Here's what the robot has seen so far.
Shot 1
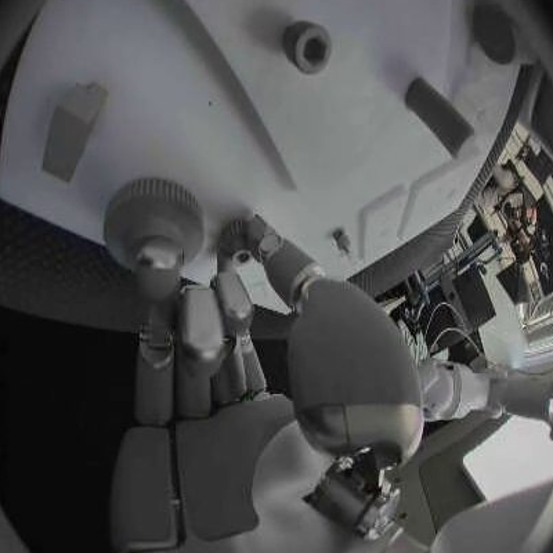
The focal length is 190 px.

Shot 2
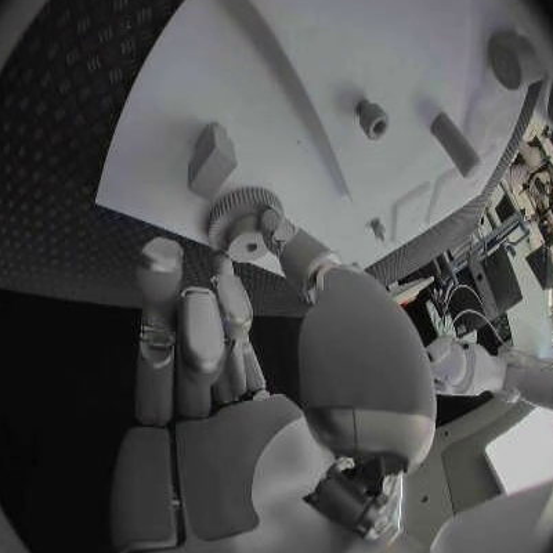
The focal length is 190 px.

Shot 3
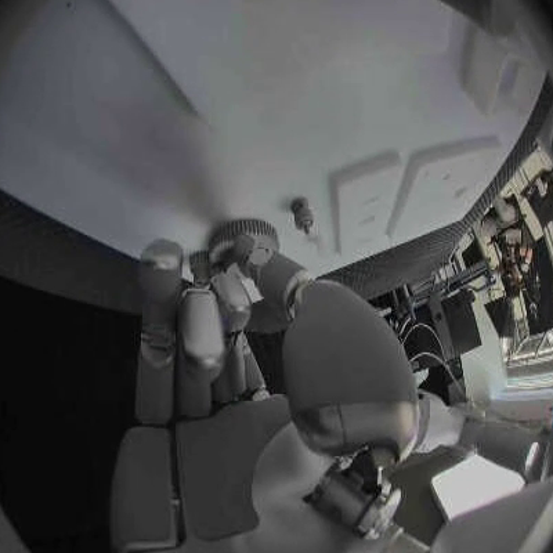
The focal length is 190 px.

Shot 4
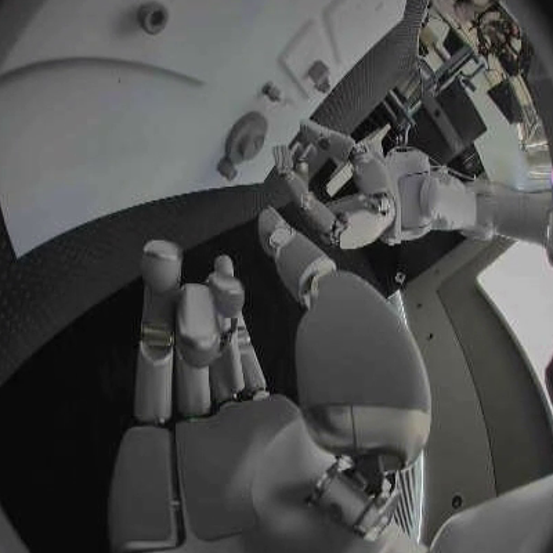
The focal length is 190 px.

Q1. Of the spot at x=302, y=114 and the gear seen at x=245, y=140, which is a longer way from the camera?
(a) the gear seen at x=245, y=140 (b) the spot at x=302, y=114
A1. b

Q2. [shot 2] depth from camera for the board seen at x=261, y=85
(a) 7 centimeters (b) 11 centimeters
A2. a

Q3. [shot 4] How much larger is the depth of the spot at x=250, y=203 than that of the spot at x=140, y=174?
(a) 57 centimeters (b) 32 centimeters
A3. b

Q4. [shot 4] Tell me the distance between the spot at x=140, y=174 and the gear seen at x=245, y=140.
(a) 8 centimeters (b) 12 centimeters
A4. b

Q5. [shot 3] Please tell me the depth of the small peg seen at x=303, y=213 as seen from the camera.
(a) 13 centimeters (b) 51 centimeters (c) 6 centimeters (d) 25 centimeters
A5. a

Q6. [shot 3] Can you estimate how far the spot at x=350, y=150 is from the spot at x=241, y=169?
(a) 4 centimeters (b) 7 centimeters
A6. b

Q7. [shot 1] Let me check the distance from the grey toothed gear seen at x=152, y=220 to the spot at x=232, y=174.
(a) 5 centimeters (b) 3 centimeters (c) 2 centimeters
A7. a

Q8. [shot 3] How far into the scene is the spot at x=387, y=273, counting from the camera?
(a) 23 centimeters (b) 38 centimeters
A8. b

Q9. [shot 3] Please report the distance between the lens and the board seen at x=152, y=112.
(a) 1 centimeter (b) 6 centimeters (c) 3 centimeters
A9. b

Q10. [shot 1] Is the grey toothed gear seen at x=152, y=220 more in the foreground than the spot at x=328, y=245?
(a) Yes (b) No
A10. a

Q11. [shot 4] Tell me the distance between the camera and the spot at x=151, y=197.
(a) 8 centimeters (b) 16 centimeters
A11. b

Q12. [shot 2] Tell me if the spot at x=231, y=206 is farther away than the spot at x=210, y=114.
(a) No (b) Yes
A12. b

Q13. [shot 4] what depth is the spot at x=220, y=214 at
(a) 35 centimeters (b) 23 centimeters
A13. a

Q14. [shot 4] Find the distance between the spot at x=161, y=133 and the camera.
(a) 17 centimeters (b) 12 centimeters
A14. b

